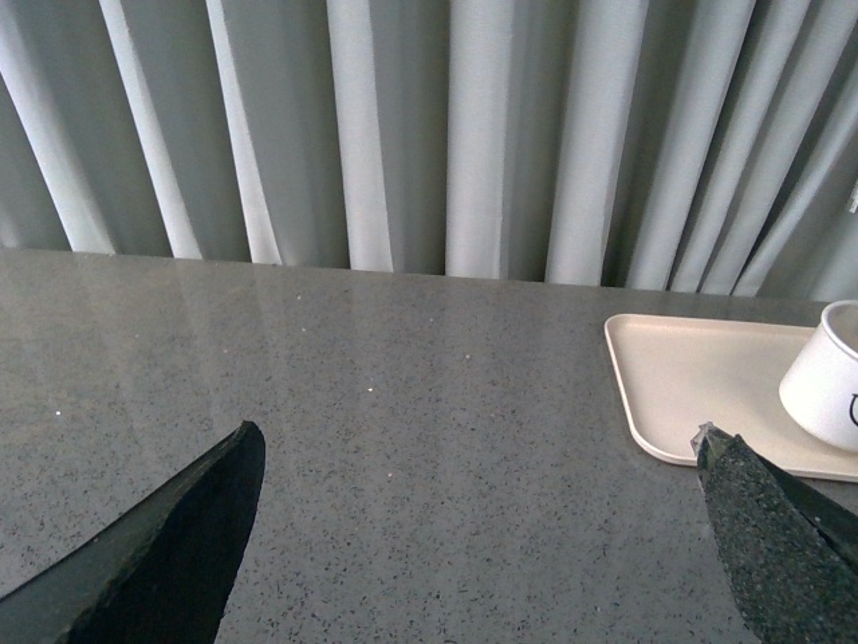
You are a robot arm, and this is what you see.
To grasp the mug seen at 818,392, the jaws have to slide right.
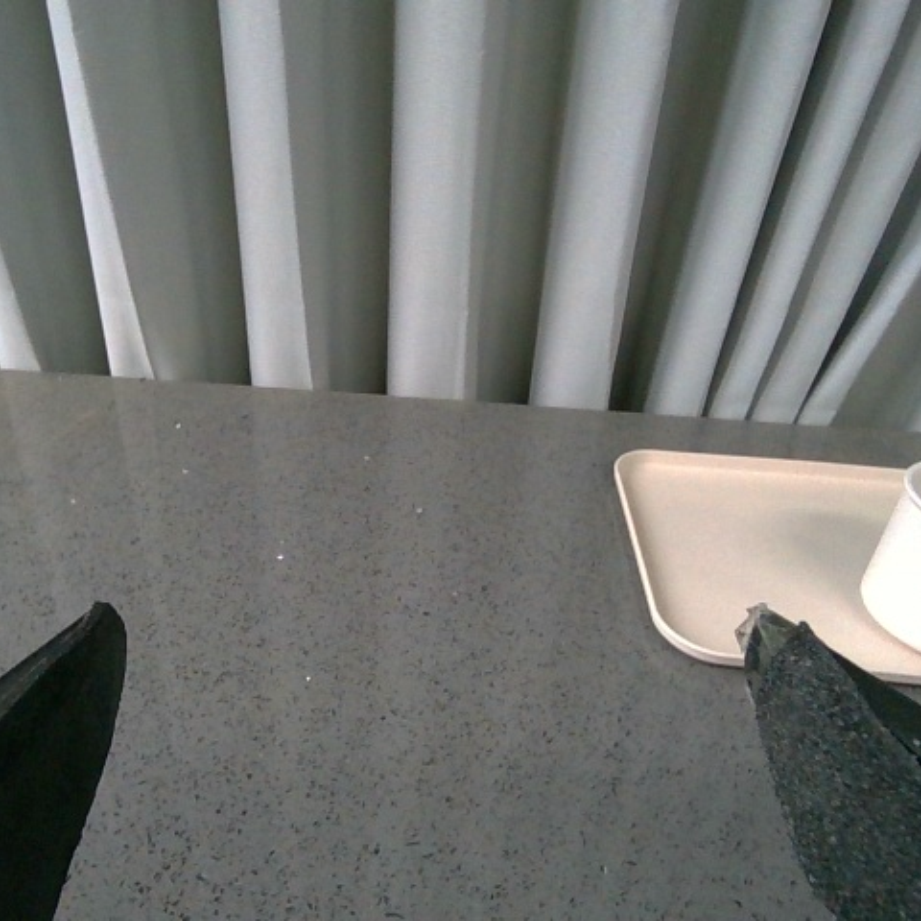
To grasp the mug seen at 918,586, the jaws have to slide right.
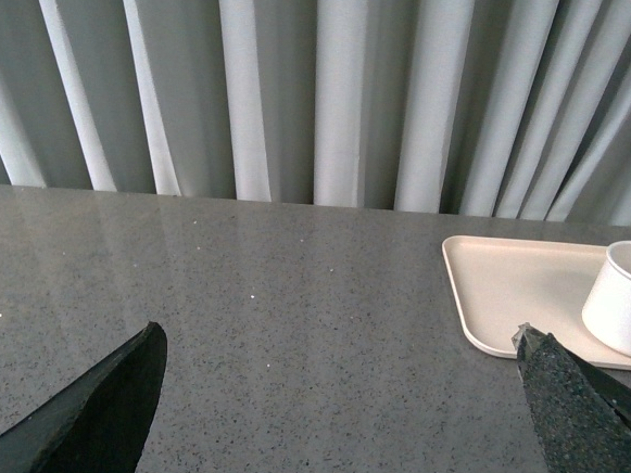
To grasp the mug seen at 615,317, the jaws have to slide right.
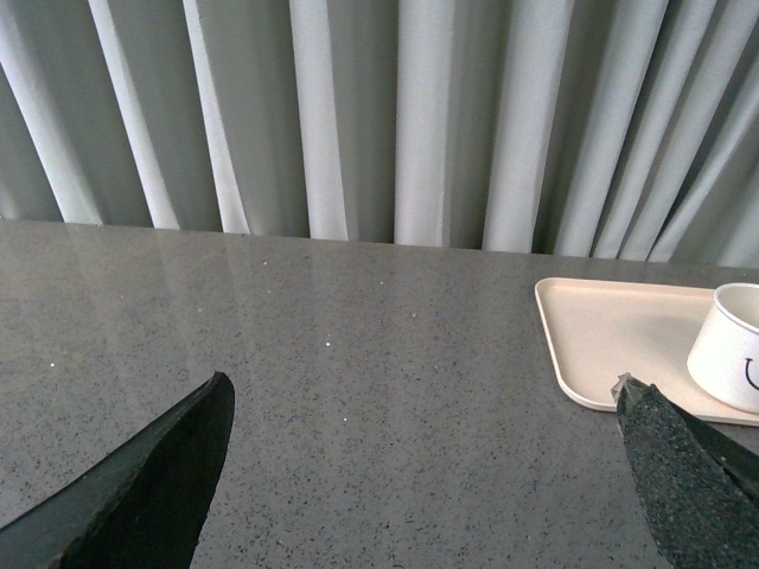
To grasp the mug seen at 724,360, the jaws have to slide right.
